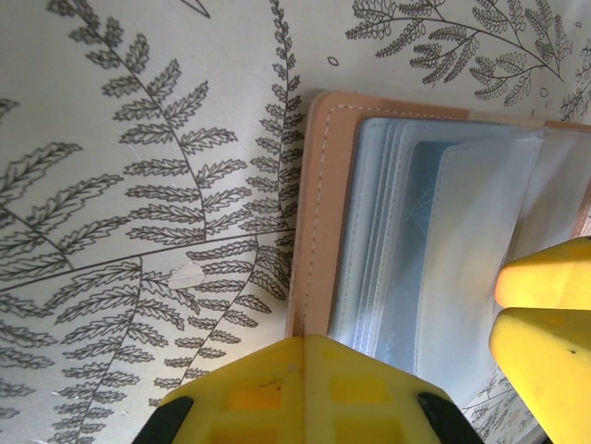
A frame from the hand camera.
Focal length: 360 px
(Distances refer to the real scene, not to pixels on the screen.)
Prompt: Now find how far the spot at pixel (x=131, y=312) is from the spot at pixel (x=199, y=403).
Response: 2.4 cm

Prompt: Work out how far the spot at pixel (x=261, y=245) is from the camera's viewpoint.
Response: 8.5 cm

Prompt: Tell me which of the spot at pixel (x=131, y=312) and the spot at pixel (x=259, y=341) sits nearer to the lens.
Response: the spot at pixel (x=131, y=312)

Prompt: How far away from the viewer does the spot at pixel (x=233, y=268) sit?
Response: 8.3 cm

Prompt: the spot at pixel (x=199, y=403) further than 3 cm from cam
Response: yes

